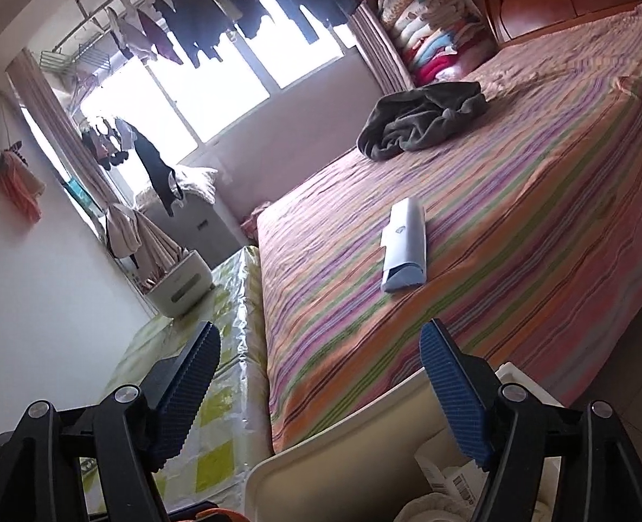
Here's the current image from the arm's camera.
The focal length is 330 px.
Operator: Camera distance of the spot at pixel column 316, row 152? Report lengths in meters. Return JSON.
Robot: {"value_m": 2.74}
Operator: In this photo, does the spot at pixel column 98, row 253 lie less than 0.76 m from the point the shot was taken from? Return JSON.
Robot: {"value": false}
Operator: Estimate depth: the spot at pixel column 472, row 432. Report lengths in meters. Return JSON.
Robot: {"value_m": 0.07}
Operator: Who is nearer to the camera, the spot at pixel column 584, row 90 or the spot at pixel column 134, row 195? Return JSON.
Robot: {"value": "spot at pixel column 584, row 90"}
